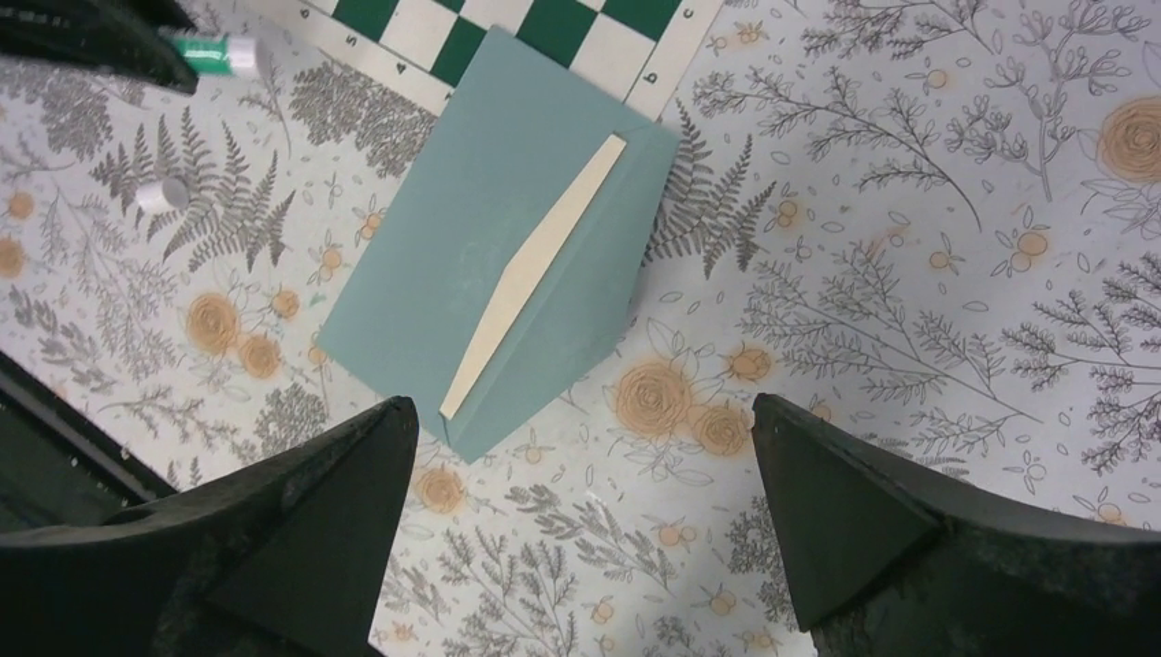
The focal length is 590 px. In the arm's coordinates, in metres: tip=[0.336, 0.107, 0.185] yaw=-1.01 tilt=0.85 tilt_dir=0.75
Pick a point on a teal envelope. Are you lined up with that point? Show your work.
Teal envelope: at (530, 119)
Spot straight below the gripper: (654, 353)
Offset right in the image ≈ -0.069 m
Offset up in the image ≈ 0.131 m
Image right, in the arm's axes = (cos(yaw), sin(yaw)) = (cos(-1.01), sin(-1.01)) = (0.532, -0.847)
Image up, in the arm's axes = (-sin(yaw), cos(yaw)) = (0.847, 0.532)
Move = offset right · image right + offset up · image up = -0.069 · (0.532, -0.847) + 0.131 · (0.847, 0.532) = (0.074, 0.128) m
Goal = tip + move = (0.336, 0.107) + (0.074, 0.128) = (0.410, 0.235) m
Length of the move = √(0.074² + 0.128²) = 0.148 m
Lined up (within 0.02 m)? 0.148 ≥ 0.02, so no
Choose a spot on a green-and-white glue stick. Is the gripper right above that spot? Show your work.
Green-and-white glue stick: at (219, 55)
Spot straight below the gripper: (654, 353)
Offset right in the image ≈ -0.193 m
Offset up in the image ≈ 0.144 m
Image right, in the arm's axes = (cos(yaw), sin(yaw)) = (cos(-1.01), sin(-1.01)) = (0.532, -0.847)
Image up, in the arm's axes = (-sin(yaw), cos(yaw)) = (0.847, 0.532)
Move = offset right · image right + offset up · image up = -0.193 · (0.532, -0.847) + 0.144 · (0.847, 0.532) = (0.019, 0.240) m
Goal = tip + move = (0.336, 0.107) + (0.019, 0.240) = (0.355, 0.347) m
Length of the move = √(0.019² + 0.240²) = 0.241 m
Lined up (within 0.02 m)? 0.241 ≥ 0.02, so no
